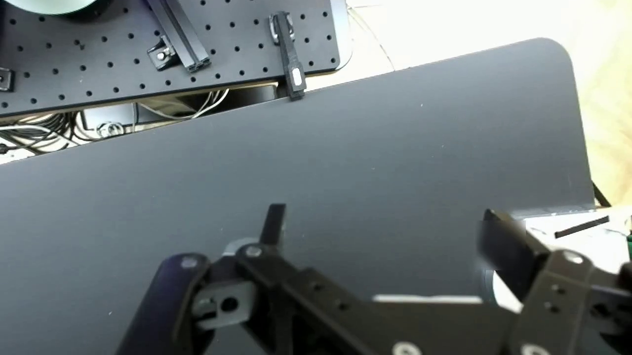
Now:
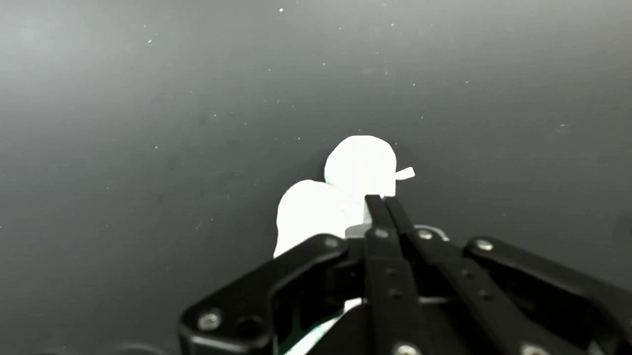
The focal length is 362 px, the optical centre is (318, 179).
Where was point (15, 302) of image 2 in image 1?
out of view
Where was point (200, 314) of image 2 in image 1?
on the gripper
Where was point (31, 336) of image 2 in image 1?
out of view
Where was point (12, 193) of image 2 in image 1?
out of view
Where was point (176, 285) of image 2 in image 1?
out of view
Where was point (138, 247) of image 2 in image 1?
out of view
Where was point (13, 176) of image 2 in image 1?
out of view
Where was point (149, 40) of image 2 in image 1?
[110, 313]
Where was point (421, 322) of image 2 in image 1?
on the gripper
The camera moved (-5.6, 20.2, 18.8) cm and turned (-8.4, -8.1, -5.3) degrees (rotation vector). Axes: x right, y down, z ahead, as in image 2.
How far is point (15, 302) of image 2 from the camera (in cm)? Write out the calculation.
Same point in image 1: out of view, so can't triangulate
Depth by eye ≈ 38.2 cm
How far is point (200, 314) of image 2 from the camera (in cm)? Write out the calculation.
Same point in image 1: it moves with the camera, so can't triangulate
Depth by eye ≈ 8.7 cm
